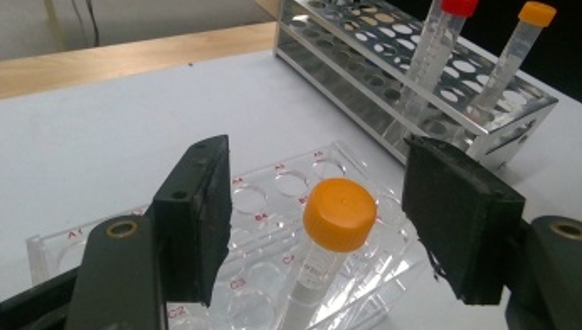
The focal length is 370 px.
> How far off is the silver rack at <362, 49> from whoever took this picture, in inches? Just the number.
11.9
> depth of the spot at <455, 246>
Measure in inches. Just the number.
3.2
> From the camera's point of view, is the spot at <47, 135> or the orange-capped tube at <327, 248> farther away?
spot at <47, 135>
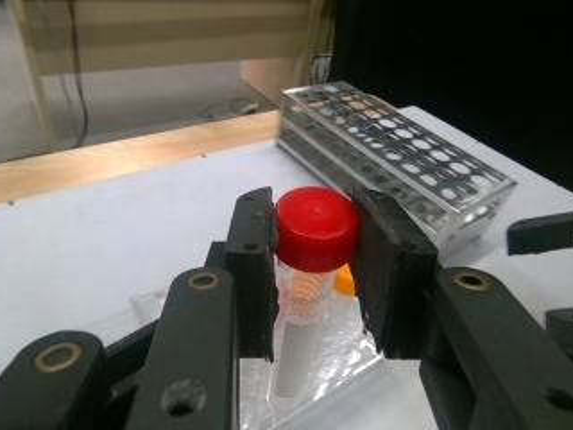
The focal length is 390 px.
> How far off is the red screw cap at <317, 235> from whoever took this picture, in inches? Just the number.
3.8
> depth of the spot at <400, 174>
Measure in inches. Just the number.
14.0
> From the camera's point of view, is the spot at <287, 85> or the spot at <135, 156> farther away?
spot at <287, 85>
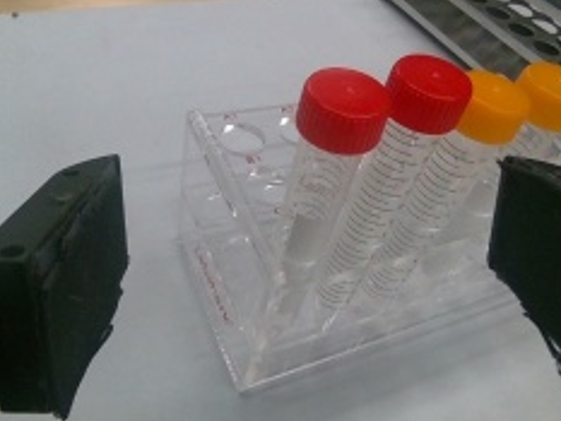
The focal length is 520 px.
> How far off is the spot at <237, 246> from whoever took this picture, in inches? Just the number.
7.9
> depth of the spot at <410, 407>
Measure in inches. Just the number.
8.3
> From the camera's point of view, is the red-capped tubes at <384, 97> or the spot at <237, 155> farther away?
spot at <237, 155>
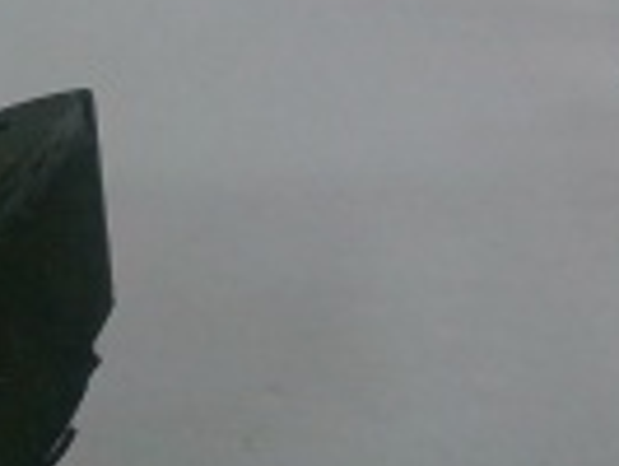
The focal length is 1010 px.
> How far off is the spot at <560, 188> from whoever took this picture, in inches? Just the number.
7.7
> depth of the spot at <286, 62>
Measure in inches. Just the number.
8.2
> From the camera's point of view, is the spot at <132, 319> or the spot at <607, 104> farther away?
spot at <607, 104>
